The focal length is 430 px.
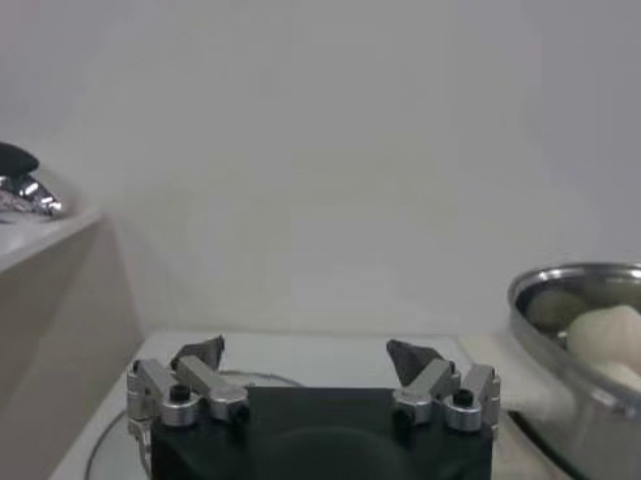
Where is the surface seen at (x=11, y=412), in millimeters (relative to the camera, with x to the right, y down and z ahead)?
(-563, 315, 738)

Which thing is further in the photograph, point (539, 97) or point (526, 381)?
point (539, 97)

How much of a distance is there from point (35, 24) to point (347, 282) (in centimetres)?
58.1

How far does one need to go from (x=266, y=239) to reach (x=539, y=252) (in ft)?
1.371

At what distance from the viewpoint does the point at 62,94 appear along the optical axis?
0.592 meters

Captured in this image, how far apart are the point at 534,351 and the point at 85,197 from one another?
622 millimetres

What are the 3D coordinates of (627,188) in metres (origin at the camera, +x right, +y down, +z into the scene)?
(0.444, -0.075, 0.647)

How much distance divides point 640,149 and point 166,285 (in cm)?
72.8

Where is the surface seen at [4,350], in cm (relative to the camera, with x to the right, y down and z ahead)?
(-54.8, 19.1, 70.4)

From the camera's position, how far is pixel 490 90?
59.8 cm

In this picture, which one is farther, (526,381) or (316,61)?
(316,61)

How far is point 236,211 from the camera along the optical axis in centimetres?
64.9

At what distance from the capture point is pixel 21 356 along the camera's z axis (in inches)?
27.88

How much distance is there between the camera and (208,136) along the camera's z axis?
61.4cm

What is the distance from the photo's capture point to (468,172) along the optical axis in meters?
0.636

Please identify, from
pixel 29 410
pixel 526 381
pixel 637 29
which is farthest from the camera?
pixel 29 410

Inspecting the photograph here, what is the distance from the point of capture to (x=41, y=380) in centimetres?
72.2

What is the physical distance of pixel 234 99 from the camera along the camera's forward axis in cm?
60.0

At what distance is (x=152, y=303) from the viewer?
0.689m

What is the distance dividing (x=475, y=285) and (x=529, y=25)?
37.0cm

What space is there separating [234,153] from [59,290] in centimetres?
37.3

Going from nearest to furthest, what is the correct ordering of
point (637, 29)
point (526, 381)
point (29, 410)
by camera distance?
point (526, 381) → point (637, 29) → point (29, 410)
